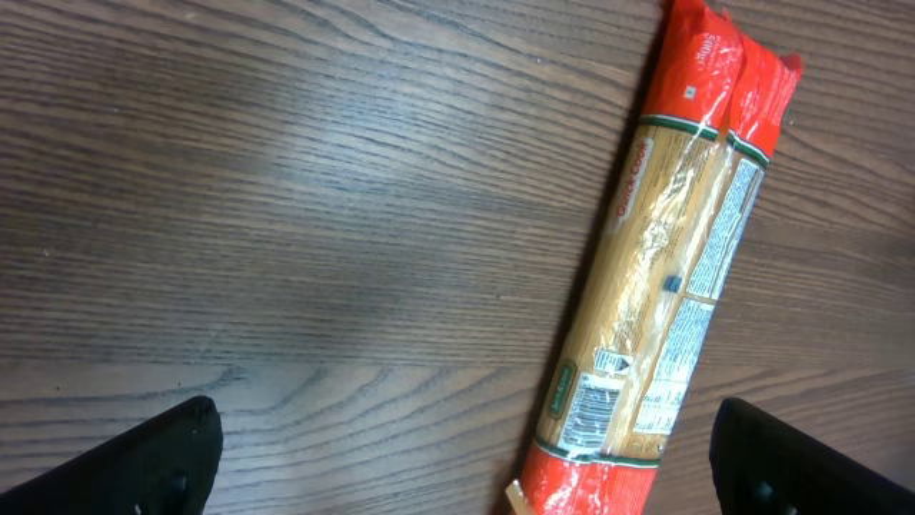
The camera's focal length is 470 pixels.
Query: Next: overall length of the small barcode seen at (595,399). Use cm. Leave out the unit.
Result: 4.2
Query: distance camera the small barcode seen at (595,399)
Use cm. Leave out the unit.
Result: 24.4
